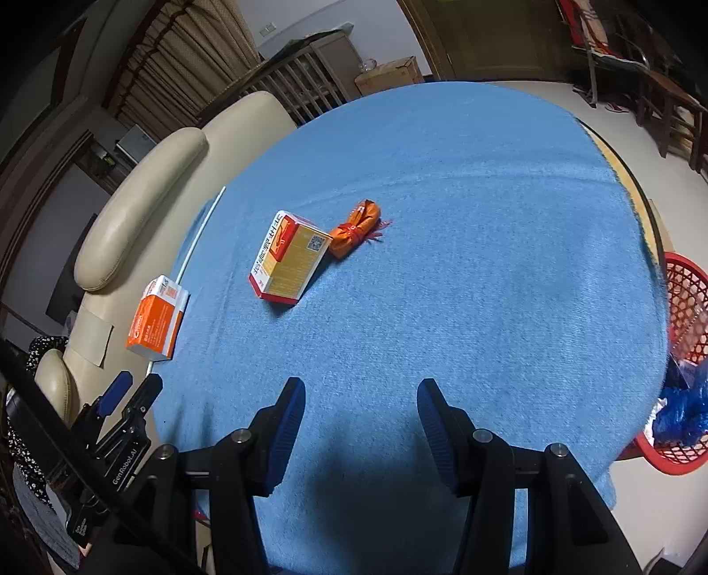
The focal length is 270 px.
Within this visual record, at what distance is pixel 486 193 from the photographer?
0.792 feet

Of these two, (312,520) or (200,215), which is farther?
(200,215)

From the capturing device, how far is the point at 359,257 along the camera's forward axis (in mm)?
278

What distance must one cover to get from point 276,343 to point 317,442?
0.116 metres

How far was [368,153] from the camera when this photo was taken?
37.7 centimetres

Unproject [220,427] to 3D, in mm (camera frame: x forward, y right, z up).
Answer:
(261, -158, -131)

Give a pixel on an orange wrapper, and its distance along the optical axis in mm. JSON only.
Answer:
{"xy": [356, 228], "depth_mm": 267}

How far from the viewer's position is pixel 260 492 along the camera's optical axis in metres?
0.063

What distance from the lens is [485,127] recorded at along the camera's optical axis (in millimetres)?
293

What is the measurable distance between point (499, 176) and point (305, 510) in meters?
0.378

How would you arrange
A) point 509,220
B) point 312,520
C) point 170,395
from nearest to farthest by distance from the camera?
point 312,520
point 509,220
point 170,395

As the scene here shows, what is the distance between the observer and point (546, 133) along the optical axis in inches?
9.45

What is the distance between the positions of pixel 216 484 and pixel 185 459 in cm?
2.2

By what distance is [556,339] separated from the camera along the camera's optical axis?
0.156 m

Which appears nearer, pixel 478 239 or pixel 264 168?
pixel 478 239

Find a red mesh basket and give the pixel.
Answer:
(684, 305)

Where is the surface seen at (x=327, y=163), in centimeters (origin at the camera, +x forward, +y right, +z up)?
(41.9, -5.4, 25.6)

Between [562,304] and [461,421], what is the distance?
0.491ft

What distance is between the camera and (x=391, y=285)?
24.4cm
